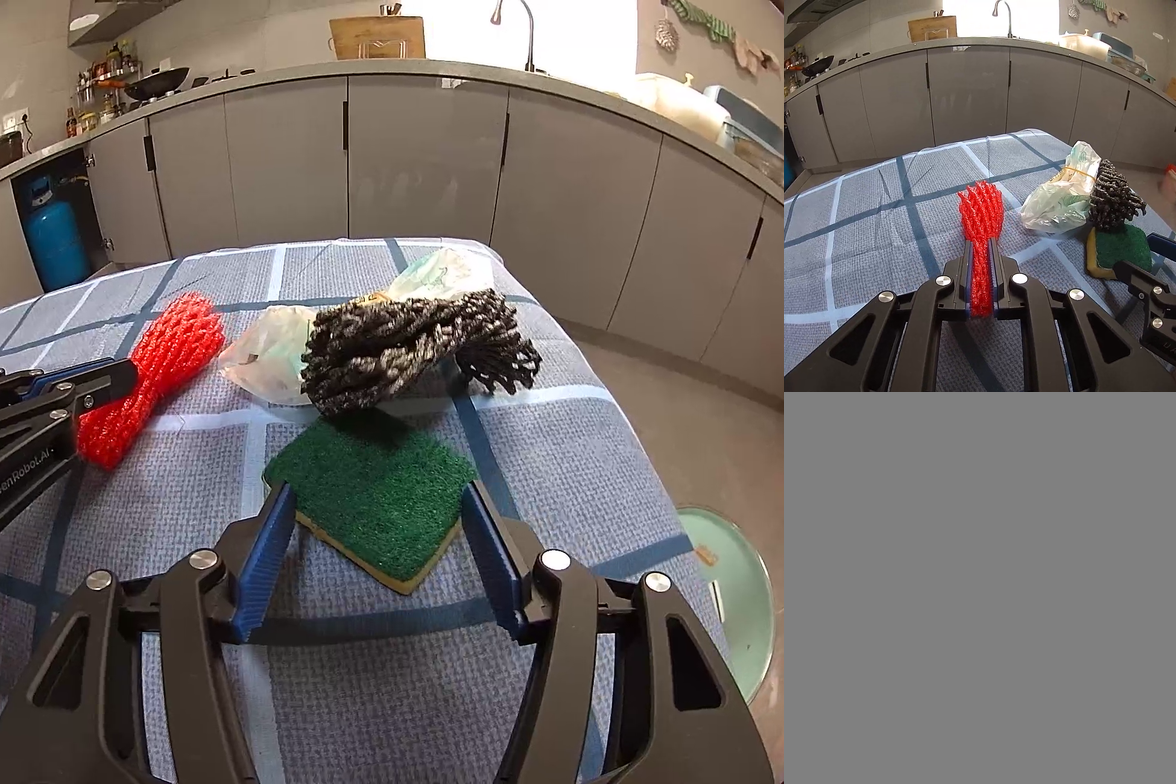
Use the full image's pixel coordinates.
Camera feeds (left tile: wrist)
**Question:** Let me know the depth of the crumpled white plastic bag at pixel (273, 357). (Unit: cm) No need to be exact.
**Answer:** 17 cm

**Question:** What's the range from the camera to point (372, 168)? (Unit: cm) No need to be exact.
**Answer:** 91 cm

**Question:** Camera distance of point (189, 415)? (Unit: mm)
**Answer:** 174 mm

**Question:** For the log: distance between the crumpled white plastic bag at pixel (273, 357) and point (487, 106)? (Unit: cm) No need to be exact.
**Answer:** 93 cm

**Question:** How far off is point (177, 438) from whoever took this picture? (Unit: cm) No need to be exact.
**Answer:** 16 cm

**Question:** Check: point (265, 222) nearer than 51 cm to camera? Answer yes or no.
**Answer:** no

